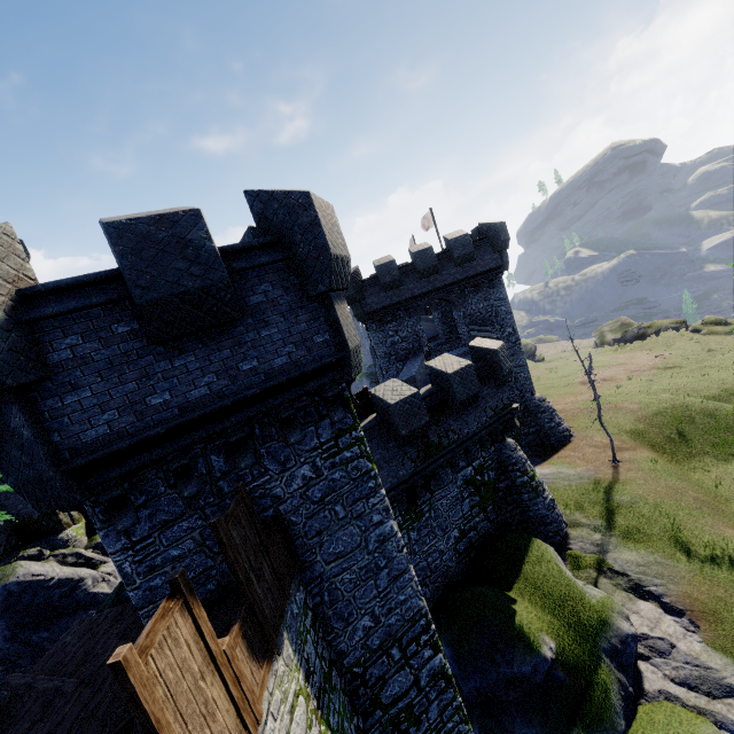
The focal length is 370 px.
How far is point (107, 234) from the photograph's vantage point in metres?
5.18

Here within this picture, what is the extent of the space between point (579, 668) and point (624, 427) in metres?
17.5

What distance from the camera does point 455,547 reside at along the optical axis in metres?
16.0

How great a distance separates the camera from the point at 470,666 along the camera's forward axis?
12.9 metres

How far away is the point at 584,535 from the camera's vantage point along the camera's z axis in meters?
17.2

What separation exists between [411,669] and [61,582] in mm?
21026

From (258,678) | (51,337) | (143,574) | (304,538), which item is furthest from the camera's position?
(304,538)

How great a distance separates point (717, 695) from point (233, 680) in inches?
594

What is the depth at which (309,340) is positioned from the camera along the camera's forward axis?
7105 millimetres

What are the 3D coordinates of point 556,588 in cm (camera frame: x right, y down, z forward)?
(719, 841, 1391)

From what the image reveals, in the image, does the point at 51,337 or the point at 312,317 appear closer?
the point at 51,337

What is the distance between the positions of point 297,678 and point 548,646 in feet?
35.2

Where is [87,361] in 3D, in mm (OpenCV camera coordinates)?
(-4108, -76, 5398)

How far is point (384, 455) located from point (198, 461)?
839 cm

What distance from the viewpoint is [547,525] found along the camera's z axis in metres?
17.1

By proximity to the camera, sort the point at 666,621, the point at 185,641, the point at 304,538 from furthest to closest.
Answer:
the point at 666,621 > the point at 304,538 > the point at 185,641

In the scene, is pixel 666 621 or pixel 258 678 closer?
pixel 258 678

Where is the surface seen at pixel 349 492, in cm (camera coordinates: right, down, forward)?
(-38, 271, 791)

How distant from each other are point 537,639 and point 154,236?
1582 cm

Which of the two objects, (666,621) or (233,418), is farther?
(666,621)

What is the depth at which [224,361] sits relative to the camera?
20.8ft

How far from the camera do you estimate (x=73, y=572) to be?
20.1 metres

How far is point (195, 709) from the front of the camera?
360 cm
